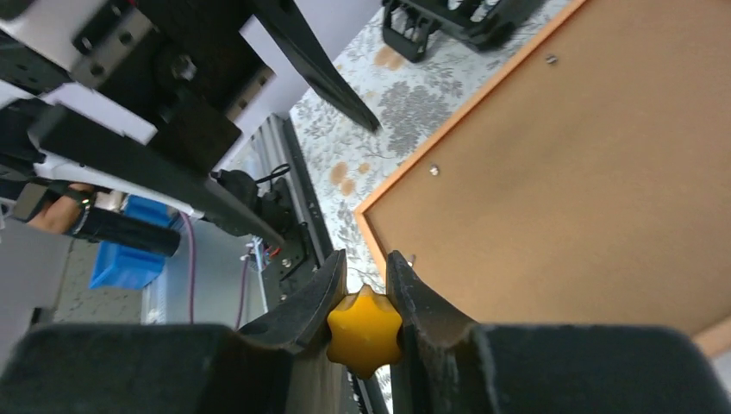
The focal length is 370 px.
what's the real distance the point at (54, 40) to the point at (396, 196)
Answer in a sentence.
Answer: That's roughly 38.0 cm.
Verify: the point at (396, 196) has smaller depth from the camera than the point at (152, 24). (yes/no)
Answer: no
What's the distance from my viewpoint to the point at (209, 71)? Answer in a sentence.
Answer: It's about 21.0 cm away.
